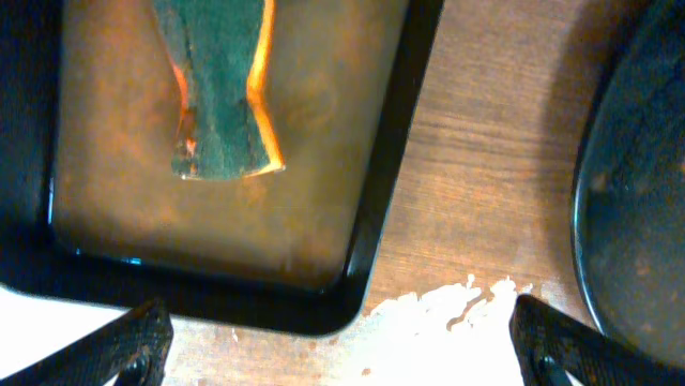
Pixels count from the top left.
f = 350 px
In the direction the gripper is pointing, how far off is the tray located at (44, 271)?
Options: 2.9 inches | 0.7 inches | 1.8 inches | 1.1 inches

2.9 inches

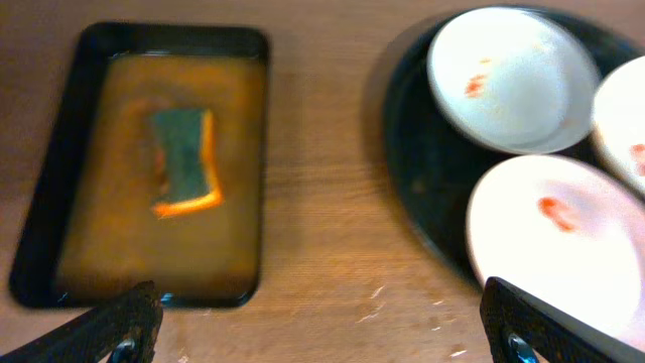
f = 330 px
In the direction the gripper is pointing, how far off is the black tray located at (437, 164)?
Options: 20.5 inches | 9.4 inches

9.4 inches

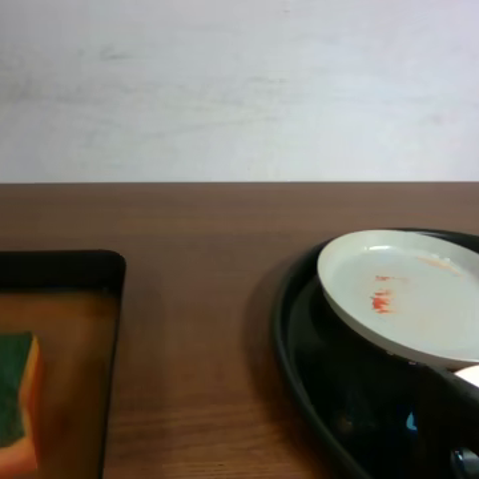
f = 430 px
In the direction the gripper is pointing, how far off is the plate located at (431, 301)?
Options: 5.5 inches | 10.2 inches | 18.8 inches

10.2 inches

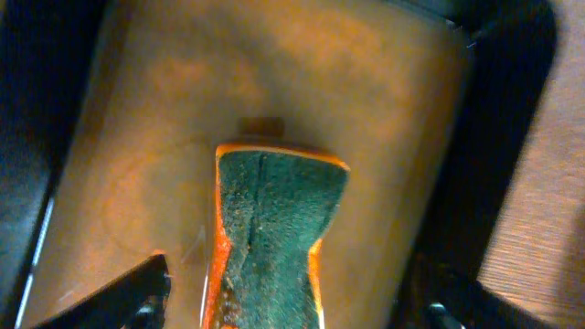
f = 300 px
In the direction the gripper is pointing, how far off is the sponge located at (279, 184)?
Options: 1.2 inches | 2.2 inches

1.2 inches

